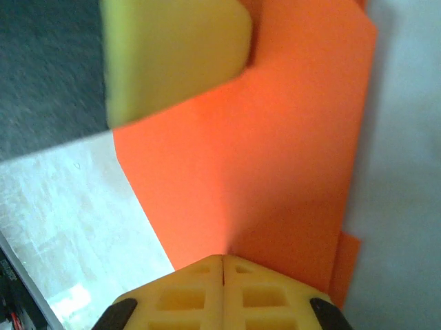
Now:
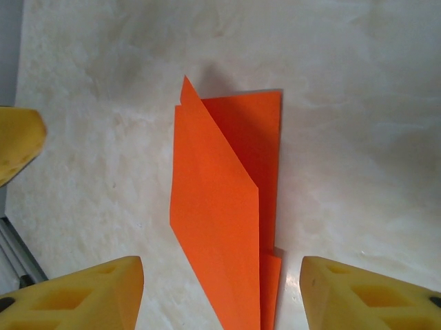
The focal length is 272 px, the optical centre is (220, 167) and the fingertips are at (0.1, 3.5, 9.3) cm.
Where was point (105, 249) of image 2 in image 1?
[46, 204]
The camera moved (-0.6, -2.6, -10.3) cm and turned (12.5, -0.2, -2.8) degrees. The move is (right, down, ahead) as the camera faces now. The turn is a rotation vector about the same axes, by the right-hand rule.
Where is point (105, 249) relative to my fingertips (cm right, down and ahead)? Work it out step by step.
In image 1: (46, 204)
Lens distortion: small
With the camera's turn undone = (46, 204) rotated by (-12.5, 0.2, 2.8) degrees = (35, 258)
Shift in x = 35 - 105 = -70 px
Pixels from centre = 35 - 220 = -185 px
Depth = (focal length × move right - pixels from centre × move ahead) / shift = (272 × (-0.6) - (-185) × (-10.3)) / (-70) = (-163.2 - 1905.5) / (-70) = -2068.7 / (-70) = 29.6 cm
Right of the camera ≈ -12.7 cm
Down from the camera ≈ 9.0 cm
From the fingertips = (right, down, depth) - fingertips = (-12.7, 9.0, 29.6) - (0.1, 3.5, 9.3) = (-12.8, 5.5, 20.3) cm
Between the fingers? no
